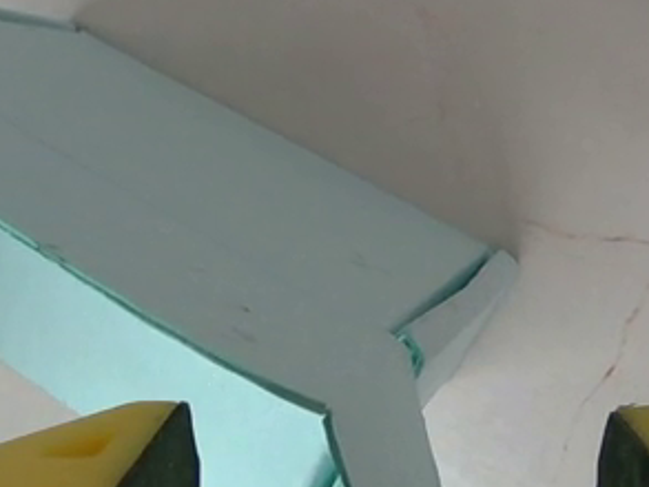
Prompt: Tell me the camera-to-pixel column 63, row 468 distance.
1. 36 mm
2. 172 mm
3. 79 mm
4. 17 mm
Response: 3.

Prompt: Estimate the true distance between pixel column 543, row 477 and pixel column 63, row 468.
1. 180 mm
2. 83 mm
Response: 1.

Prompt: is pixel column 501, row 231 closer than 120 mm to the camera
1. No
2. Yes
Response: 1.

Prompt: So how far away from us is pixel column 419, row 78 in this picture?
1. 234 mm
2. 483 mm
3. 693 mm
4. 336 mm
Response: 1.

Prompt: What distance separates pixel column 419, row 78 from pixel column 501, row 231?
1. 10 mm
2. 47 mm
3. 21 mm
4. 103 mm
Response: 2.

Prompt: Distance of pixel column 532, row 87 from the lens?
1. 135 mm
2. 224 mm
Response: 2.

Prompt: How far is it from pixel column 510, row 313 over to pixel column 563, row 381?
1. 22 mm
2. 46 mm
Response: 1.

